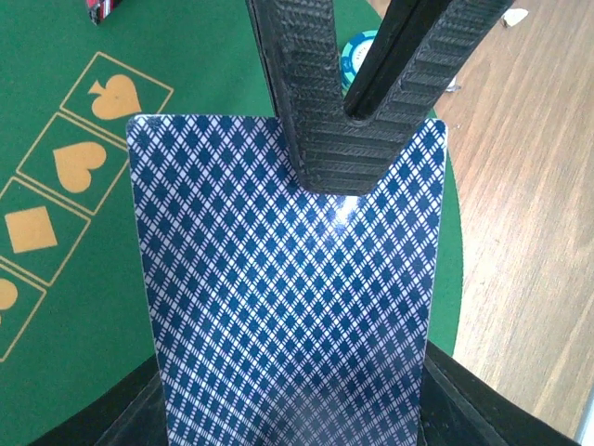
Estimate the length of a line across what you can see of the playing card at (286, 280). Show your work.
Actual size ≈ 5.8 cm
Edge pixels: (145, 278), (431, 284)
Size in the image = √((431 - 145)² + (284 - 278)²) = 286 px
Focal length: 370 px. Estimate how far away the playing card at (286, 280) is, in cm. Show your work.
Distance = focal length · actual size / size in the image = 370 · 5.8 / 286 = 7.5 cm
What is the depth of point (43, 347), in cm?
19.5
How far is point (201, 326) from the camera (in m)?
0.07
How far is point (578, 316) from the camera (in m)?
0.20
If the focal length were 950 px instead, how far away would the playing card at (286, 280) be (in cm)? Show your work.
Distance = focal length · actual size / size in the image = 950 · 5.8 / 286 = 19.3 cm
